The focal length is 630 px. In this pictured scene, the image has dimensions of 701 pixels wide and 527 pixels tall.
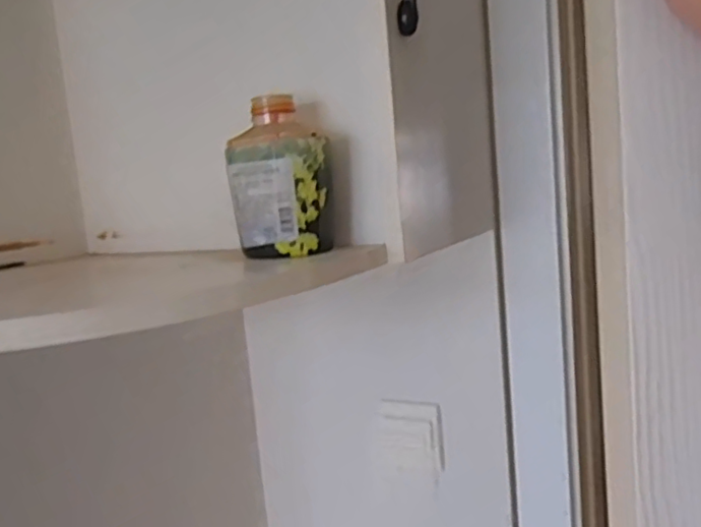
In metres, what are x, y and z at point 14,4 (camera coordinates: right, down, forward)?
(-0.332, -0.256, 0.626)

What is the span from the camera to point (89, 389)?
1.038 m

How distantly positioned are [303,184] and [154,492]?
80.7cm

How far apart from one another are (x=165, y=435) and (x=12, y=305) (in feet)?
1.864

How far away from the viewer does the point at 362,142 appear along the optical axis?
525 mm

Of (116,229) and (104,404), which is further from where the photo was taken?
(104,404)

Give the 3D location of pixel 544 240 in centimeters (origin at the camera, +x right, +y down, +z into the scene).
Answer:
(22.8, -2.7, 74.6)

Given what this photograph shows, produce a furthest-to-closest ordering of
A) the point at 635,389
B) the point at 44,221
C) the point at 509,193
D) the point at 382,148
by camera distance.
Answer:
the point at 509,193 > the point at 44,221 > the point at 382,148 > the point at 635,389

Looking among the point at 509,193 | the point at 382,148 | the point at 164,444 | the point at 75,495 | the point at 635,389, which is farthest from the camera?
the point at 164,444

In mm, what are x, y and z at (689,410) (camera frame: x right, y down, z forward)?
(222, 96, 415)

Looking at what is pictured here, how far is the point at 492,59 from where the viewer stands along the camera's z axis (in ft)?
2.377

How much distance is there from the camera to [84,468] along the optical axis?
99.5cm

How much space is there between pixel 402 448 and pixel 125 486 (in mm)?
508

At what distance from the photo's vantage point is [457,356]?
0.791 m

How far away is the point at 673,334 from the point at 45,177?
0.595 m

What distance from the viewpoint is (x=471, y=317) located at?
0.777 metres

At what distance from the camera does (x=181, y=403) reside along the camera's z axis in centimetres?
115.1

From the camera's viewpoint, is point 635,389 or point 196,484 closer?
point 635,389

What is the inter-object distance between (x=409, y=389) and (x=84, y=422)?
0.545m

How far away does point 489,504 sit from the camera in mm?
802

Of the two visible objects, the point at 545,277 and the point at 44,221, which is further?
the point at 545,277

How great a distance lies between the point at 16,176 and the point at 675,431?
0.621 m

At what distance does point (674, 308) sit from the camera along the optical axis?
418 mm
